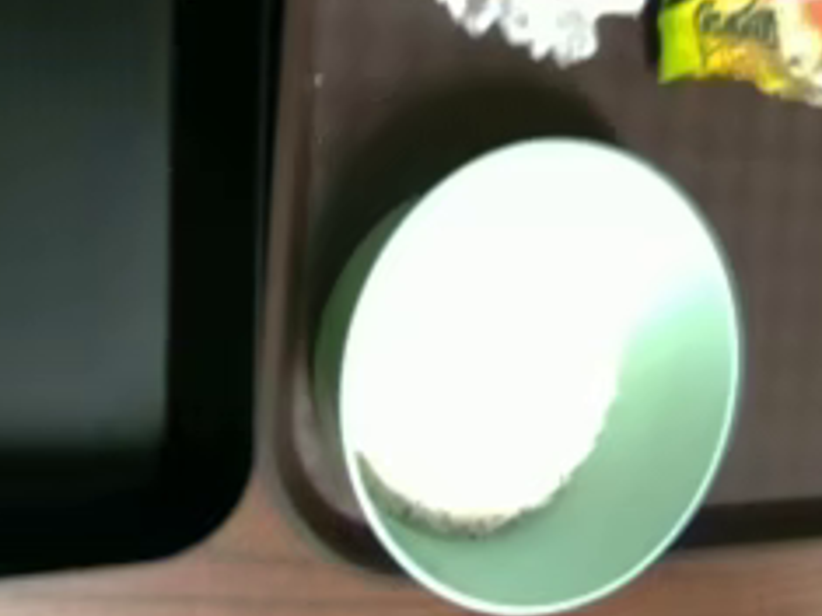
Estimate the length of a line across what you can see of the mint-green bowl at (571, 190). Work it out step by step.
Real size ≈ 12.0 cm
Edges: (448, 175), (632, 580)
Size in pixels = √((632 - 448)² + (580 - 175)²) = 445 px
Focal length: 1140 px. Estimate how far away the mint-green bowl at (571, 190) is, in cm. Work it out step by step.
Distance = focal length · real size / size in pixels = 1140 · 12.0 / 445 = 30.7 cm
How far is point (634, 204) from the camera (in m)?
0.304
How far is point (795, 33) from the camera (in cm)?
36.6
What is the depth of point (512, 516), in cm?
33.1
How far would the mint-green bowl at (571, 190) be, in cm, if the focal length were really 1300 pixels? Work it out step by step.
Distance = focal length · real size / size in pixels = 1300 · 12.0 / 445 = 35.1 cm
